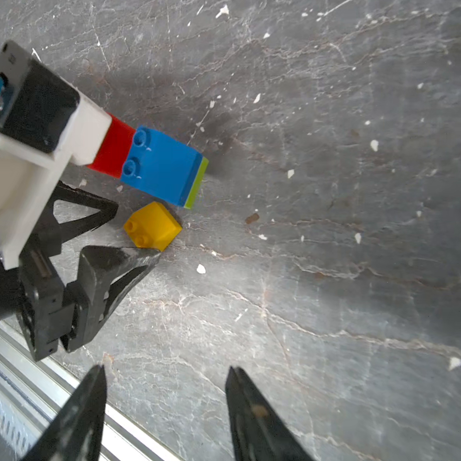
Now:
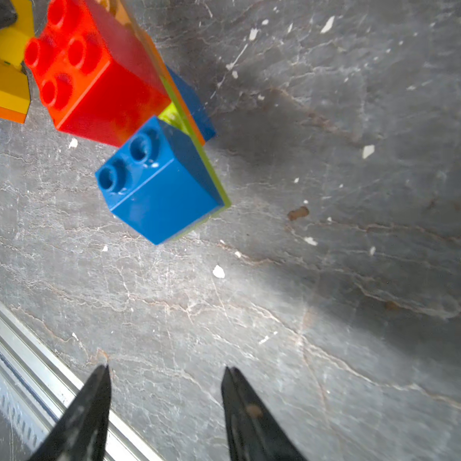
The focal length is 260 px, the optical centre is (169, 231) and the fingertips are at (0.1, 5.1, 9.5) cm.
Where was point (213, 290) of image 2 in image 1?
[197, 284]
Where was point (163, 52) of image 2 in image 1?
[151, 116]
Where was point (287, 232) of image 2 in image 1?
[246, 233]
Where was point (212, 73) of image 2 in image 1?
[187, 129]
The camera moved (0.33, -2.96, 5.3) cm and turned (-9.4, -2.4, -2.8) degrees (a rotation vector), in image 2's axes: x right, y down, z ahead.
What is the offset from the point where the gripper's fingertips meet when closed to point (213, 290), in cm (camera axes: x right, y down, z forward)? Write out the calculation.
Same point in image 1: (197, 284)
Lens distortion: small
Corrected for the turn = (197, 284) rotated by (9.4, 2.4, 2.8) degrees = (206, 242)
Shift in y = 242 - 290 = -48 px
Pixels from centre = 242 - 231 = 11 px
Depth = (focal length · move down - pixels from centre · move ahead) / shift = (260 · (-2.96) - 11 · 5.3) / (-48) = (-769.6 - 58.3) / (-48) = -827.9 / (-48) = 17.2 cm
Right of the camera ≈ 2.9 cm
Down from the camera ≈ 3.7 cm
From the fingertips = (right, down, depth) - fingertips = (2.9, 3.7, 17.2) - (0.1, 5.1, 9.5) = (2.8, -1.4, 7.7) cm
Between the fingers? no
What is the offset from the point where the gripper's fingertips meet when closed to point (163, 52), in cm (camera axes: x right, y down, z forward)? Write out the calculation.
Same point in image 1: (151, 116)
Lens distortion: small
Corrected for the turn = (151, 116) rotated by (9.4, 2.4, 2.8) degrees = (168, 60)
Shift in y = 60 - 52 = 8 px, too small to triangulate
Estimated depth ≈ 17.7 cm
Right of the camera ≈ -0.4 cm
Down from the camera ≈ -11.4 cm
From the fingertips = (right, down, depth) - fingertips = (-0.4, -11.4, 17.7) - (0.1, 5.1, 9.5) = (-0.5, -16.5, 8.2) cm
Between the fingers? no
